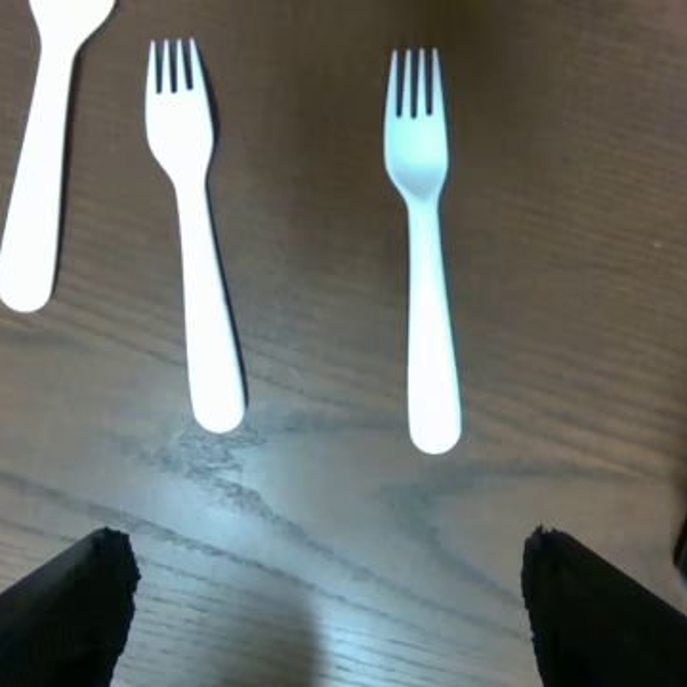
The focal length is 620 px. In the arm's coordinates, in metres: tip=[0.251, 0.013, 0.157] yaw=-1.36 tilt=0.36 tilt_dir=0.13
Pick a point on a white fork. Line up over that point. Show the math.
White fork: at (415, 145)
Going straight down, the gripper lands at: (309, 384)
Offset right in the image ≈ 0.041 m
Offset up in the image ≈ 0.098 m
Image right, in the arm's axes = (cos(yaw), sin(yaw)) = (cos(-1.36), sin(-1.36)) = (0.209, -0.978)
Image up, in the arm's axes = (-sin(yaw), cos(yaw)) = (0.978, 0.209)
Move = offset right × image right + offset up × image up = 0.041 × (0.209, -0.978) + 0.098 × (0.978, 0.209) = (0.104, -0.020) m
Goal = tip + move = (0.251, 0.013) + (0.104, -0.020) = (0.355, -0.007) m
Length of the move = √(0.104² + (-0.020)²) = 0.106 m
Lined up before the move (within 0.02 m)? 0.106 ≥ 0.02, so no
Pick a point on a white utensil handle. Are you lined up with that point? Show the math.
White utensil handle: at (436, 413)
Going straight down, the gripper lands at: (309, 384)
Offset right in the image ≈ 0.054 m
Offset up in the image ≈ -0.012 m
Image right, in the arm's axes = (cos(yaw), sin(yaw)) = (cos(-1.36), sin(-1.36)) = (0.209, -0.978)
Image up, in the arm's axes = (-sin(yaw), cos(yaw)) = (0.978, 0.209)
Move = offset right × image right + offset up × image up = 0.054 × (0.209, -0.978) + (-0.012) × (0.978, 0.209) = (0.000, -0.055) m
Goal = tip + move = (0.251, 0.013) + (0.000, -0.055) = (0.251, -0.042) m
Length of the move = √(0.000² + (-0.055)²) = 0.055 m
Lined up (within 0.02 m)? 0.055 ≥ 0.02, so no
